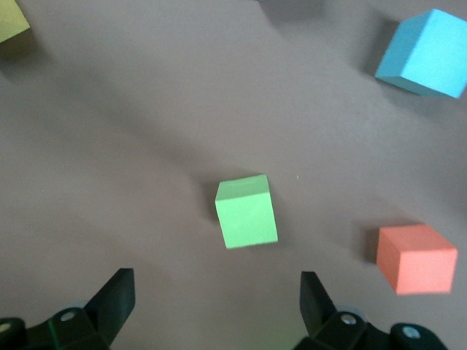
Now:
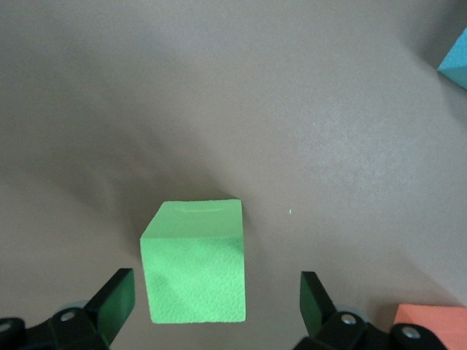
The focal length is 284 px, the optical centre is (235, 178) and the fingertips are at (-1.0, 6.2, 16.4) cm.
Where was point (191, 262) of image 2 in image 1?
[243, 210]
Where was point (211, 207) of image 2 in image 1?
[248, 181]
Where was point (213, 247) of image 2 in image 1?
[254, 201]
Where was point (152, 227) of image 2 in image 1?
[219, 195]
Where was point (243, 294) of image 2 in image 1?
[274, 225]
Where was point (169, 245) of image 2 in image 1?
[230, 202]
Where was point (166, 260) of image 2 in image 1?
[230, 211]
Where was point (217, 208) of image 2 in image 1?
[252, 181]
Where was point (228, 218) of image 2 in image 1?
[259, 185]
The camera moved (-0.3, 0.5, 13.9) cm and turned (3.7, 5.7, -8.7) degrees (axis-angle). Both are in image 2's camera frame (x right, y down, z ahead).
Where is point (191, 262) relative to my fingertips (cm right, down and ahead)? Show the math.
In image 1: (243, 210)
Lens distortion: small
Without the rotation = (243, 210) rotated by (-3.7, -5.7, 8.7) degrees = (208, 228)
Parallax in y = 228 - 262 = -34 px
Pixels from centre = 228 - 178 = 50 px
Depth = (focal length * move down - pixels from centre * move ahead) / parallax = (284 * 0.5 - 50 * 13.9) / (-34) = (142 - 695) / (-34) = -553 / (-34) = 16.3 cm
Right of the camera = (x - centre x) * depth / focal length = (191 - 235) * 16.3 / 284 = -2.5 cm
Down from the camera = (y - centre y) * depth / focal length = (262 - 178) * 16.3 / 284 = 4.8 cm
From the fingertips = (right, down, depth) - fingertips = (-2.5, 4.8, 16.3) - (-1.0, 6.2, 16.4) = (-1.5, -1.4, -0.1) cm
Would closing now pinch that exact spot? maybe
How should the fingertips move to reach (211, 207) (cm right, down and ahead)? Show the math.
In image 1: (248, 181)
Lens distortion: small
Without the rotation = (248, 181) rotated by (-3.7, -5.7, 8.7) degrees = (218, 199)
Parallax in y = 199 - 207 = -8 px, too small to triangulate
Depth by eye ~ 20.3 cm
Right of the camera = (x - centre x) * depth / focal length = (211 - 235) * 20.3 / 284 = -1.7 cm
Down from the camera = (y - centre y) * depth / focal length = (207 - 178) * 20.3 / 284 = 2.1 cm
From the fingertips = (right, down, depth) - fingertips = (-1.7, 2.1, 20.3) - (-1.0, 6.2, 16.4) = (-0.7, -4.1, 3.9) cm
Would closing now pinch that exact spot? no
